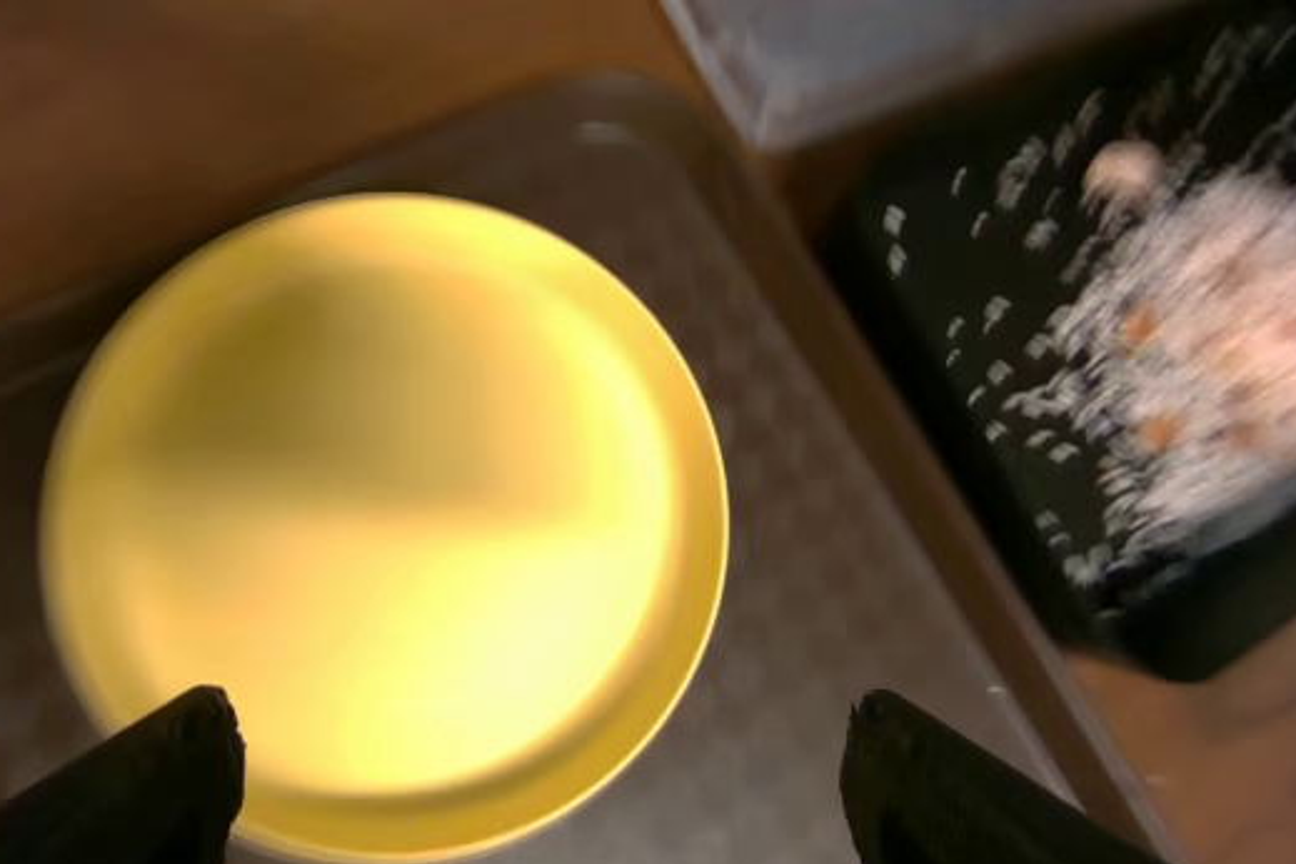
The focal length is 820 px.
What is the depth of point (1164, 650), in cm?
25.2
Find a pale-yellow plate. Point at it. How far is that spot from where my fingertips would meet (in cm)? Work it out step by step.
Where the fingertips would meet: at (525, 738), depth ≈ 9.5 cm
Pale-yellow plate: at (393, 500), depth ≈ 24.3 cm
Forward = object depth − fingertip depth = 24.3 − 9.5 = 14.8 cm
Right of the fingertips ≈ -4.1 cm
Down from the fingertips ≈ -1.9 cm
Straight-line distance = √(forward² + right² + down²) = √(14.8² + (-4.1)² + (-1.9)²) = 15.5 cm
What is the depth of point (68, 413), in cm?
23.8
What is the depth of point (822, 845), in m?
0.244
